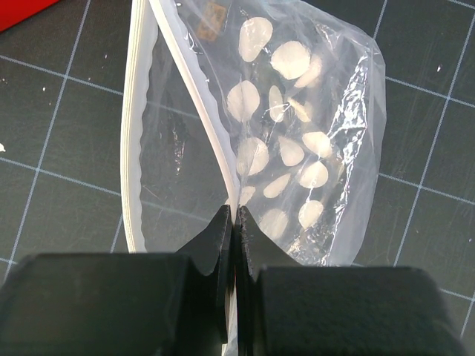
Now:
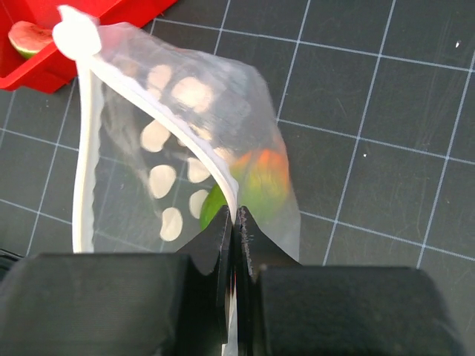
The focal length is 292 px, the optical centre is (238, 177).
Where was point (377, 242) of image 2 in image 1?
hidden
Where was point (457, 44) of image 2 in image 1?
[438, 68]
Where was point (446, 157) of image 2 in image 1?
[419, 186]
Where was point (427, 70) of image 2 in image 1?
[409, 93]
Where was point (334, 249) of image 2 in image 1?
hidden
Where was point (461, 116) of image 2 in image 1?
[436, 144]
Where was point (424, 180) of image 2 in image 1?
[397, 209]
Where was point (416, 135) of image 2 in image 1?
[394, 161]
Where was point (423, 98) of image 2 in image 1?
[403, 122]
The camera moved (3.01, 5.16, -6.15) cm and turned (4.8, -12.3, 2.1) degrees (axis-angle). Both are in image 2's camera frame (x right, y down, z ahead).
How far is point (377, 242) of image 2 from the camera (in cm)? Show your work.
In image 1: hidden, so can't triangulate
Depth by eye ≈ 35.2 cm
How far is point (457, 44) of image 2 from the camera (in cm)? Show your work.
In image 1: (438, 68)
Lens distortion: small
With the camera's turn undone = (438, 68) rotated by (-4.8, 12.3, -2.1) degrees = (534, 67)
Disparity in x = 534 − 457 = 77 px
Pixels from centre = 534 − 238 = 296 px
Depth = (focal length × move right − pixels from centre × move ahead) ÷ disparity = (292 × 3.01 − 296 × (-6.15)) ÷ 77 = (878.92 − (-1820.4)) ÷ 77 = 2699.32 ÷ 77 = 35.1 cm
